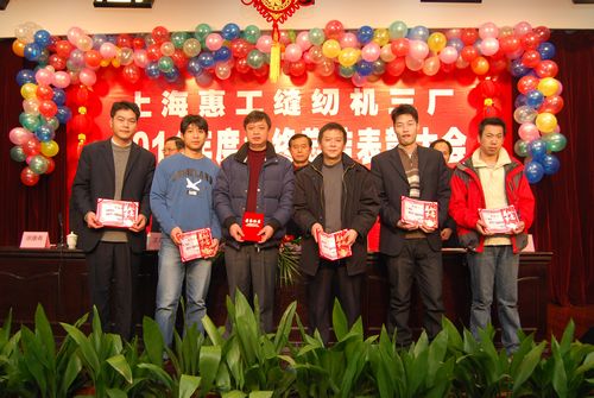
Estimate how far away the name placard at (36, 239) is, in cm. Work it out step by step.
Opposite edges: (20, 240), (49, 240)
Real size ~ 25.1 cm
Size in the image = 49 - 20 = 29 px
Focal length ~ 450 px
Distance from the camera = focal length * real size / size in the image = 450 * 25.1 / 29 = 389.5 cm
